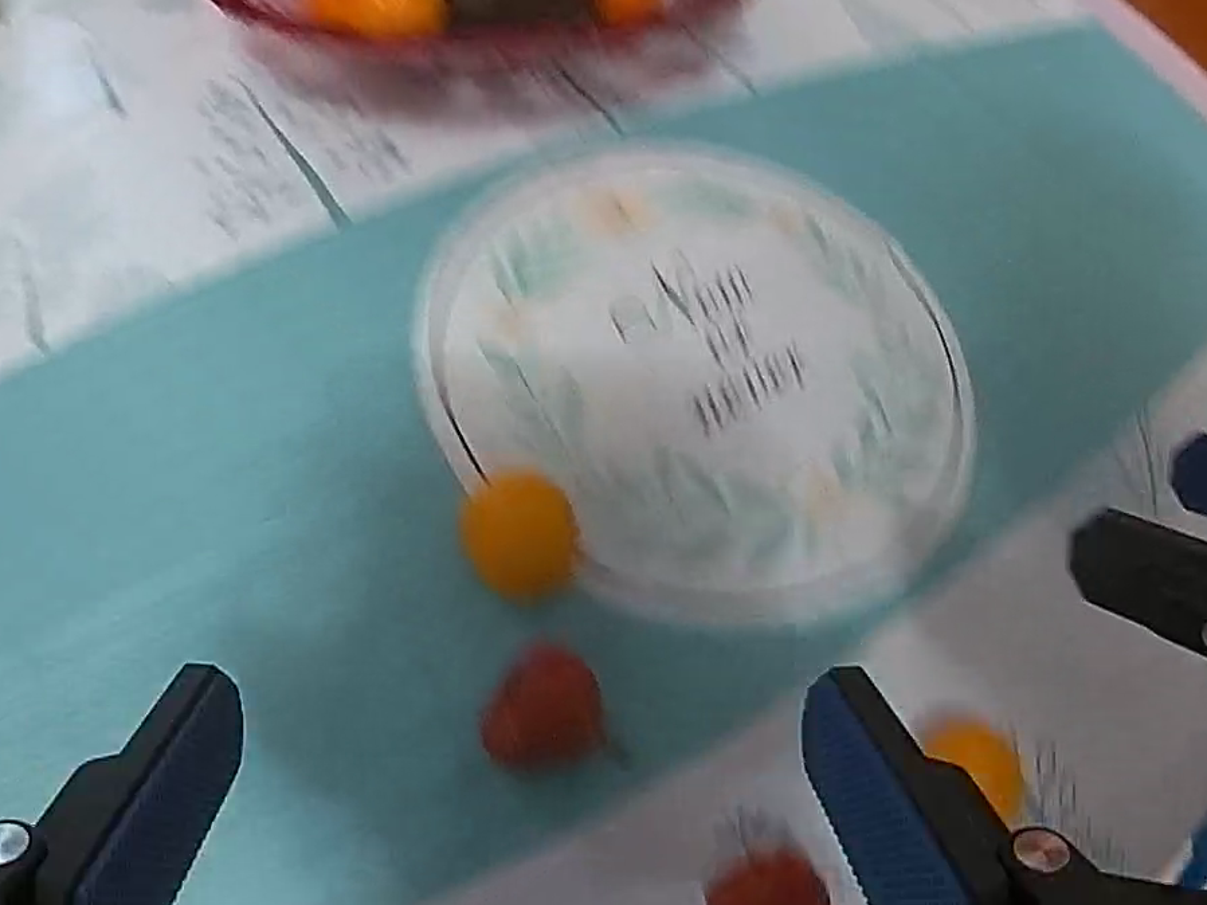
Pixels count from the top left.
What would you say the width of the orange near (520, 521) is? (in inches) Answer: Looks like 1.2 in.
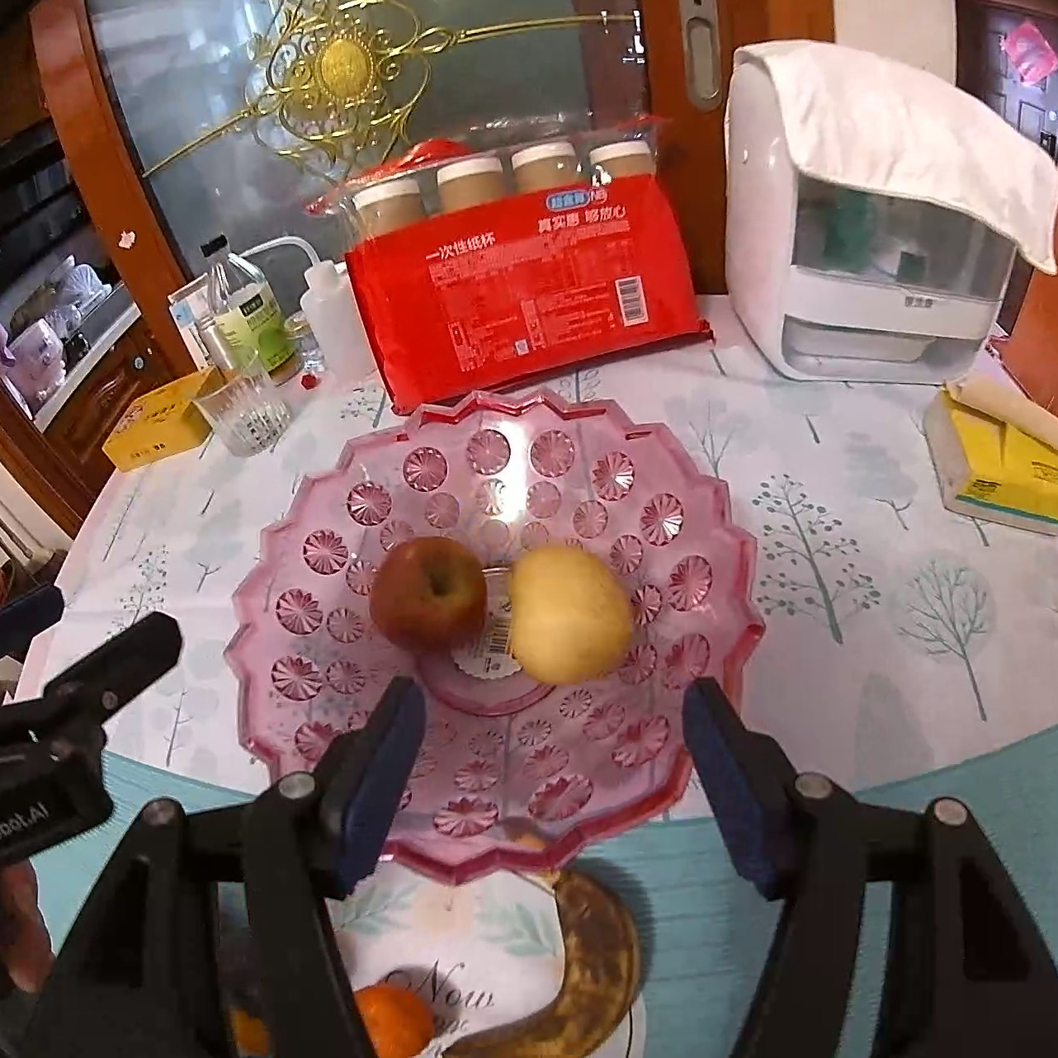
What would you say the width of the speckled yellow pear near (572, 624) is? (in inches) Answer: Looks like 2.2 in.
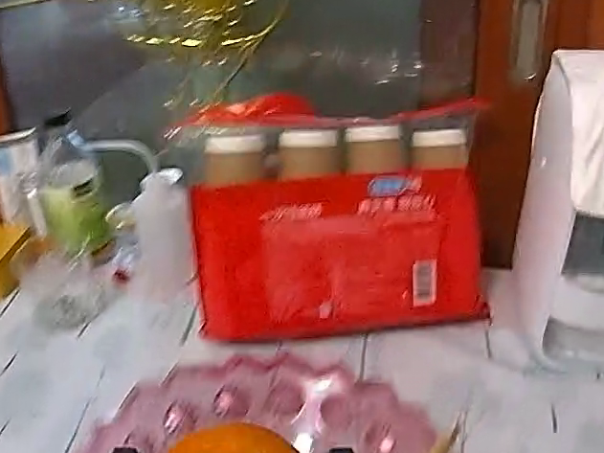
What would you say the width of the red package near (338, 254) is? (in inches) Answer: Looks like 5.9 in.
